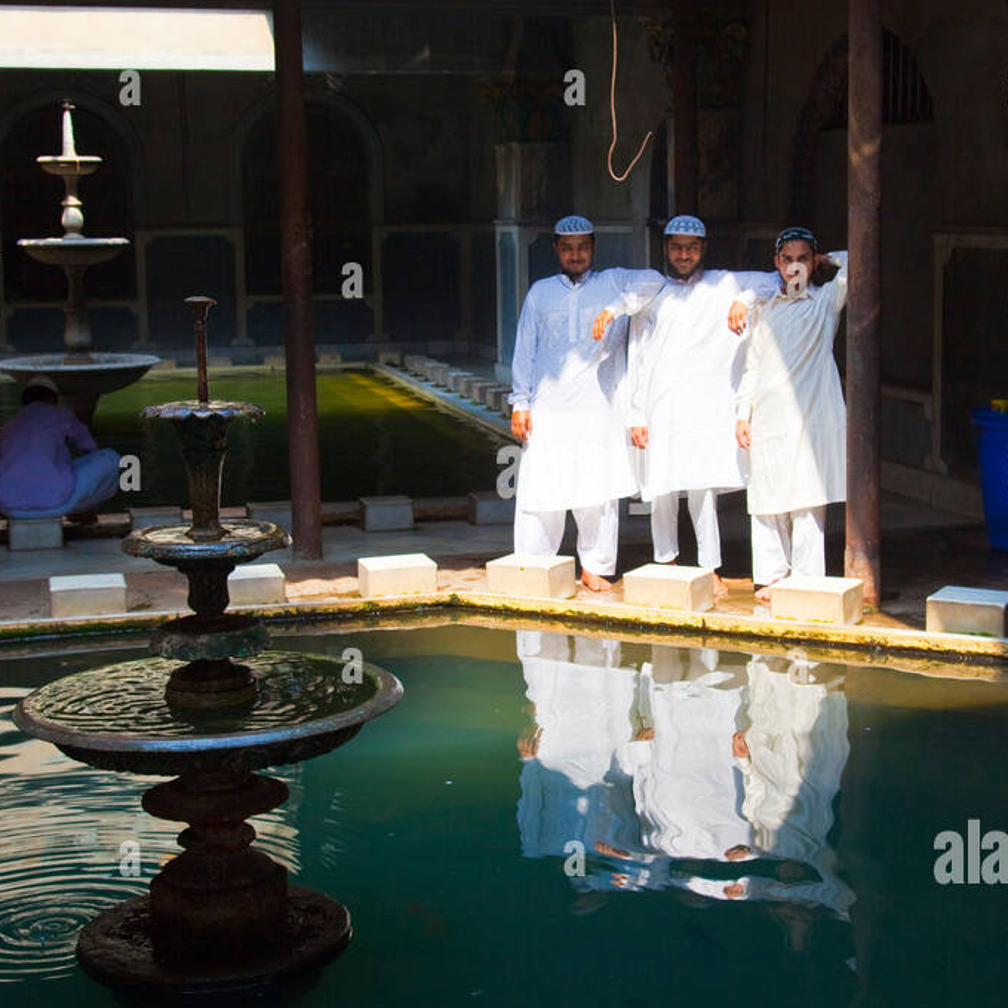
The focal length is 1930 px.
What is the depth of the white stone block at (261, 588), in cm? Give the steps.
Opposite edges: (227, 585), (285, 585)
Actual span ≈ 26.9 cm
Span in pixels = 285 − 227 = 58 px
Distance = focal length × actual span / span in pixels = 1930 × 26.9 / 58 = 895.1 cm
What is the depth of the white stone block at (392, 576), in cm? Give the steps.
Opposite edges: (357, 579), (437, 572)
Actual span ≈ 38.2 cm
Span in pixels = √((437 − 357)² + (579 − 572)²) = 80 px
Distance = focal length × actual span / span in pixels = 1930 × 38.2 / 80 = 921.6 cm
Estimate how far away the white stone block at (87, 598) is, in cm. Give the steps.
Opposite edges: (49, 597), (127, 593)
Actual span ≈ 35.5 cm
Span in pixels = √((127 − 49)² + (597 − 593)²) = 78 px
Distance = focal length × actual span / span in pixels = 1930 × 35.5 / 78 = 878.4 cm
